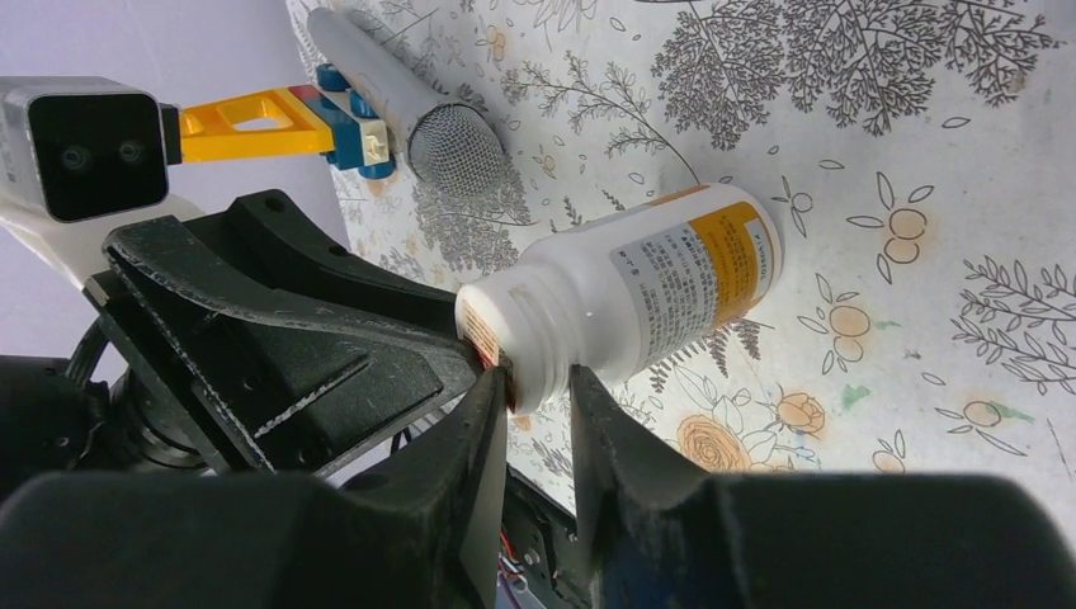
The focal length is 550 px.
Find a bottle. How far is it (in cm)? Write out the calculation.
Position in the image: (647, 286)
Opposite edges: (596, 221), (646, 367)
Apparent size = √((646 - 596)² + (367 - 221)²) = 154 px
True size ≈ 4.6 cm
Depth = focal length · true size / apparent size = 550 · 4.6 / 154 = 16.4 cm
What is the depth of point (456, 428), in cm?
9.9
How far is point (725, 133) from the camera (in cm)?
19.1
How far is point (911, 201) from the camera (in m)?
0.15
